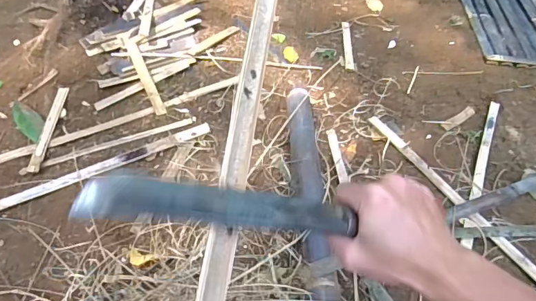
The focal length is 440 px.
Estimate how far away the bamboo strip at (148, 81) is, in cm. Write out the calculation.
Endpoints: (127, 39), (162, 115)
Real size ~ 20.8 cm
Size in the image = sqrt((162 - 127)**2 + (115 - 39)**2) = 84 px
Depth = focal length * real size / size in the image = 440 * 20.8 / 84 = 109.0 cm
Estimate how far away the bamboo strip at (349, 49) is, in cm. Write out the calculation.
Endpoints: (346, 21), (350, 70)
Real size ~ 15.7 cm
Size in the image = sqrt((350 - 346)**2 + (70 - 21)**2) = 49 px
Depth = focal length * real size / size in the image = 440 * 15.7 / 49 = 141.0 cm
